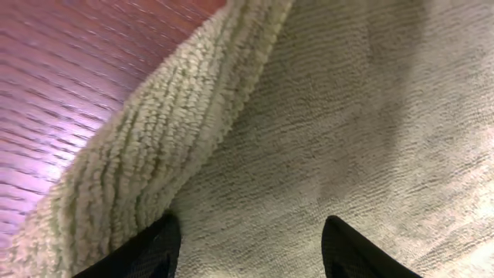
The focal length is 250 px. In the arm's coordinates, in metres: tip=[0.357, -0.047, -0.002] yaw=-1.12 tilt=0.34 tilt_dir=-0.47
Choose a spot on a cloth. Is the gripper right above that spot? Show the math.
Cloth: pixel (347, 116)
Spot straight below the gripper: (240, 215)
Error right in the image ≈ 0.045 m
Error up in the image ≈ 0.040 m
Image right, in the arm's axes = (cos(yaw), sin(yaw)) = (cos(-1.12), sin(-1.12)) = (0.436, -0.900)
Image up, in the arm's axes = (-sin(yaw), cos(yaw)) = (0.900, 0.436)
Move = error right × image right + error up × image up = 0.045 × (0.436, -0.900) + 0.040 × (0.900, 0.436) = (0.056, -0.023) m
Target = tip + move = (0.357, -0.047) + (0.056, -0.023) = (0.413, -0.070) m
Length of the move = √(0.056² + (-0.023)²) = 0.061 m
Lined up (within 0.02 m)? 0.061 ≥ 0.02, so no
